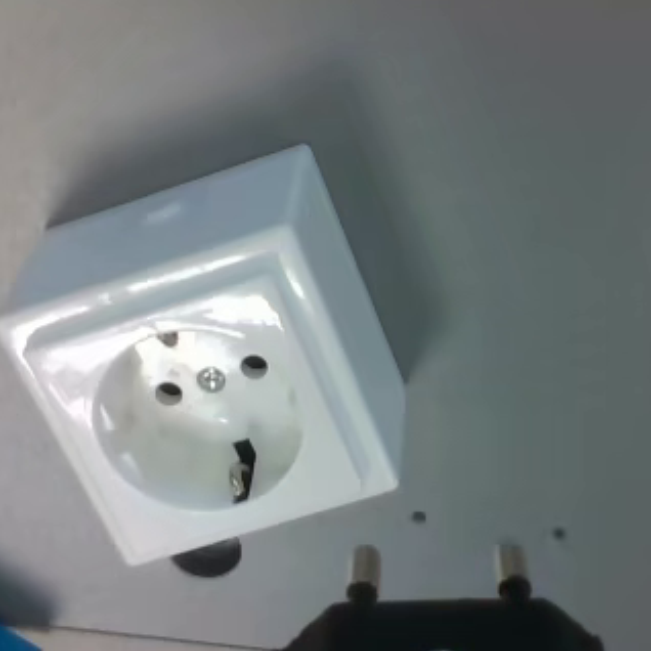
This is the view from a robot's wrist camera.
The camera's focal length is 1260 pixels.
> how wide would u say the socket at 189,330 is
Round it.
About 7 centimetres.
